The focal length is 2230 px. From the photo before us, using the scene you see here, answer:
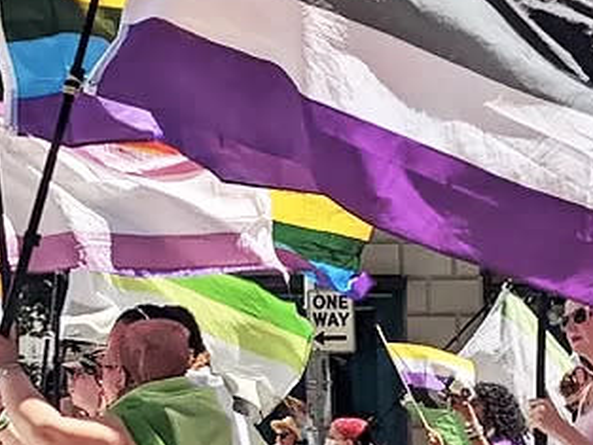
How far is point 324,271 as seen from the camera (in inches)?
479

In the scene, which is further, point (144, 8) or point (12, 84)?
point (12, 84)

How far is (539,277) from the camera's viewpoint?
611 centimetres

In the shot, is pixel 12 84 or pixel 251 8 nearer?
pixel 251 8

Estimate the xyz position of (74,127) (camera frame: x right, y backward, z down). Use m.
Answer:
(-0.80, -8.02, -0.34)

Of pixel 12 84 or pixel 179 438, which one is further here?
pixel 12 84

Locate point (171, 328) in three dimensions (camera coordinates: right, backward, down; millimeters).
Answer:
(-344, -6142, 292)

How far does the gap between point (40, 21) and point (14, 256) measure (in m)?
1.60

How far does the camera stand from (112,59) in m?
6.40

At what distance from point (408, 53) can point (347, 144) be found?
12.4 inches

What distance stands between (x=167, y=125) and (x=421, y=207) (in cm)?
79

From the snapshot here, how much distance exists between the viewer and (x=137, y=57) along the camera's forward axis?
6.49m

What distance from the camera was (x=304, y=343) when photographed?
12.9 meters

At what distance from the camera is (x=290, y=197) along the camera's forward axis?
33.6 feet

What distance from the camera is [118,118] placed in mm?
7990

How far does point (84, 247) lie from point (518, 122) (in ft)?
11.7

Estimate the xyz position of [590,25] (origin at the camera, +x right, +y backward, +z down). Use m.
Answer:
(0.86, -6.55, -0.58)

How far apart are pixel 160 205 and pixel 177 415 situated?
3778 millimetres

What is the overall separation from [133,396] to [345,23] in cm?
132

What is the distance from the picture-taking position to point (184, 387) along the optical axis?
596 centimetres

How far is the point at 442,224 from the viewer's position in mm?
6242
